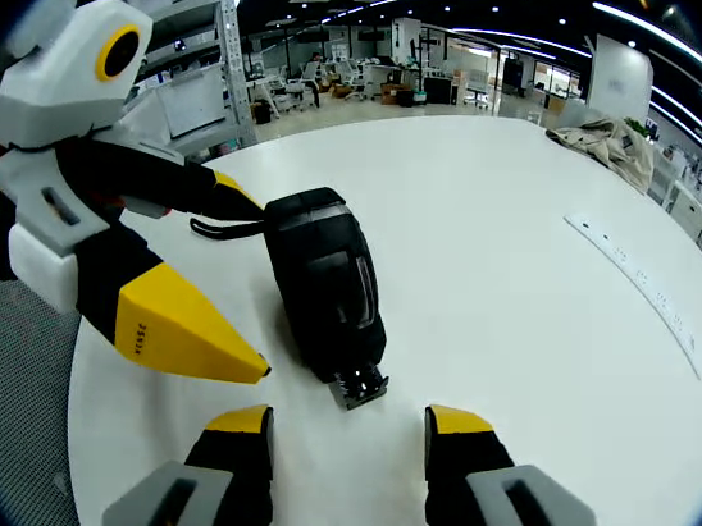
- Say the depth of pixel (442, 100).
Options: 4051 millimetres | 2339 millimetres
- 4051 millimetres
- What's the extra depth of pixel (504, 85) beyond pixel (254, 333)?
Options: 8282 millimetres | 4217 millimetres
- 4217 millimetres
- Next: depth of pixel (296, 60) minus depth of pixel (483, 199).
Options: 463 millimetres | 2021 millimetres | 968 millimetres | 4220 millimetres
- 4220 millimetres
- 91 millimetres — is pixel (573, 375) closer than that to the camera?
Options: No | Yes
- No
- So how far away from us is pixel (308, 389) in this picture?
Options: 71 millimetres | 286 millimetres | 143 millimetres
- 143 millimetres
